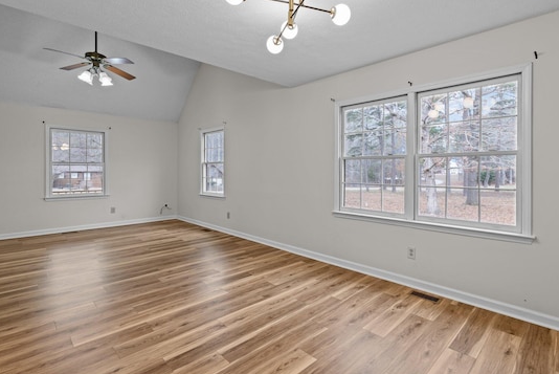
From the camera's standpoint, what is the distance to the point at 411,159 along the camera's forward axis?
308cm

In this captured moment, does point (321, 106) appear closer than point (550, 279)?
No

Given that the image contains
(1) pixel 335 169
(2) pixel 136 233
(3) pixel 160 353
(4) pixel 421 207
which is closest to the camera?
(3) pixel 160 353

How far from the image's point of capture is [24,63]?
4840mm

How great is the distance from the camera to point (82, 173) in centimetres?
621

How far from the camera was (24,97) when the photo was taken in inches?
211

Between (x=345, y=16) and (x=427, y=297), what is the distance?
2.59m

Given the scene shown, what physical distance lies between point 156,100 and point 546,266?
676cm

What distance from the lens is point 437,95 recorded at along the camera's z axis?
2908 mm

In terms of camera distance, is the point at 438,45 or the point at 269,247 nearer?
the point at 438,45

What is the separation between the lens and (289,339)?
2.22 m

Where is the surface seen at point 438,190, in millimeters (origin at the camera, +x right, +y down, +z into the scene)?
(1628, 28, 2968)

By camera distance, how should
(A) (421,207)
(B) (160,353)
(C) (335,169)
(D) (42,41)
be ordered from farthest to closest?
(D) (42,41) → (C) (335,169) → (A) (421,207) → (B) (160,353)

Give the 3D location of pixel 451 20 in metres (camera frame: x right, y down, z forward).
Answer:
(1.43, -1.38, 2.33)

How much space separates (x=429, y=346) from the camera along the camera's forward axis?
2083 millimetres

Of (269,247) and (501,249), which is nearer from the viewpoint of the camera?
(501,249)

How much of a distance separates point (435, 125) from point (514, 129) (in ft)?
2.19

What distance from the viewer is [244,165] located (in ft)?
17.3

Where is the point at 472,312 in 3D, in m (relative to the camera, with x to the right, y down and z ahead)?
(1.67, 1.08, 2.54)

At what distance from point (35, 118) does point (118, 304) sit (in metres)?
4.62

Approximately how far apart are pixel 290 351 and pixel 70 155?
5.99m

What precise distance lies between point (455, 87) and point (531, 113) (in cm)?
68

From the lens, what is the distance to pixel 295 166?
4338 millimetres
